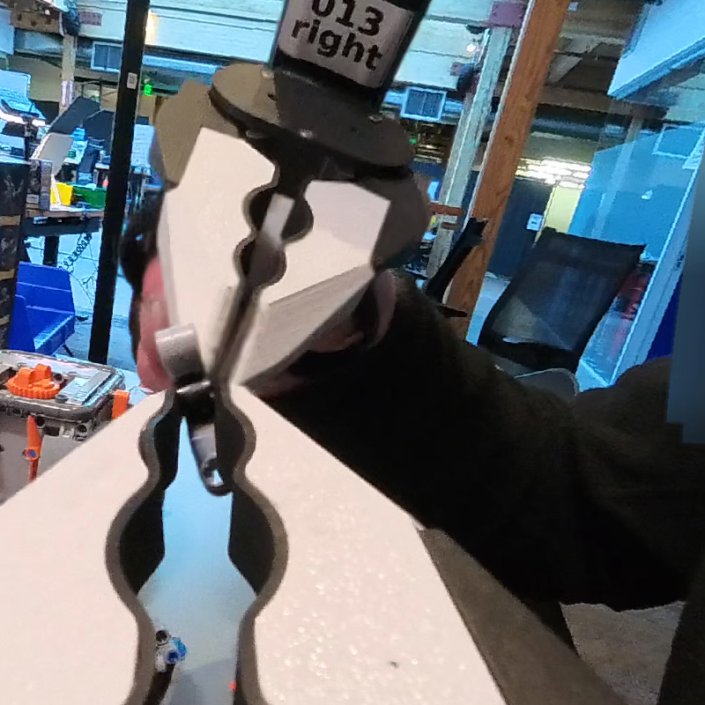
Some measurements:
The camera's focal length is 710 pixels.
Distance of pixel 424,577 from the lens? Round it.

roughly 9 cm

Estimate the real-world distance between pixel 11,692 and pixel 505,105. Round it.

roughly 434 cm

Depth of pixel 329,668 from the viewer? Round it.

roughly 7 cm

Can you tell me whether pixel 11,692 or pixel 390,519 is closer to the camera?

pixel 11,692

Pixel 204,498 is how far from the camera? Round it.

roughly 55 cm

What's the 3D distance pixel 329,668 to pixel 390,519? Round it.

roughly 3 cm

